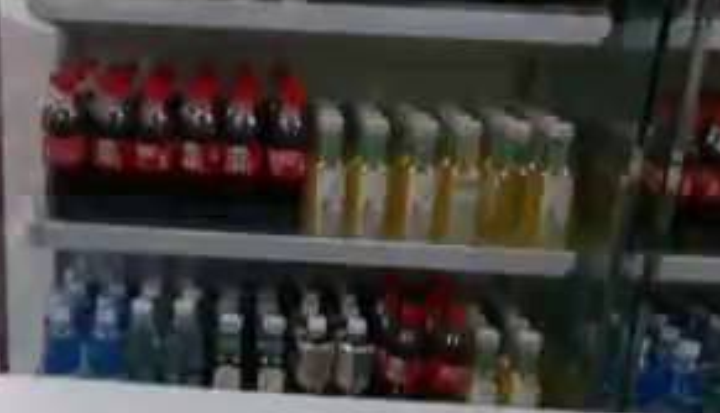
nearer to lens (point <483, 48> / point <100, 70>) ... Point <100, 70>.
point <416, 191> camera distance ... 1.37 meters.
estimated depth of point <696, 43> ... 1.24 meters.
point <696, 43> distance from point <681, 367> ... 0.54 meters.
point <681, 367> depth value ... 1.47 meters.
